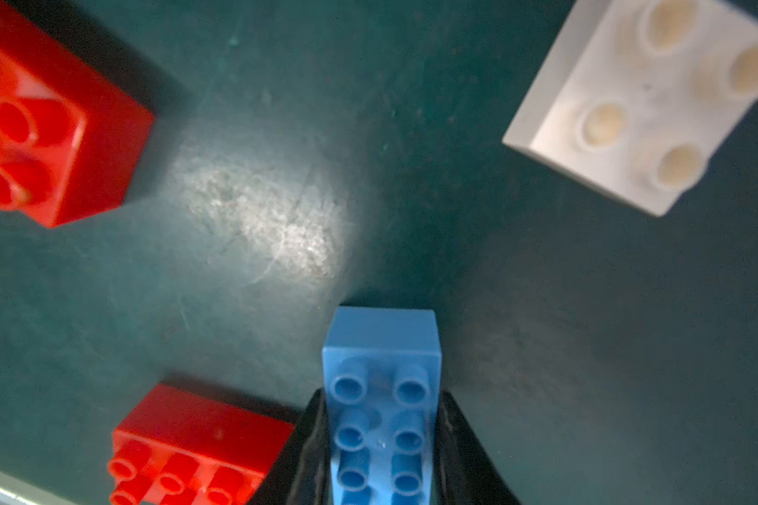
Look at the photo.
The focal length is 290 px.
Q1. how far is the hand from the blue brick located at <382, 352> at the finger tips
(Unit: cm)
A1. 2.9 cm.

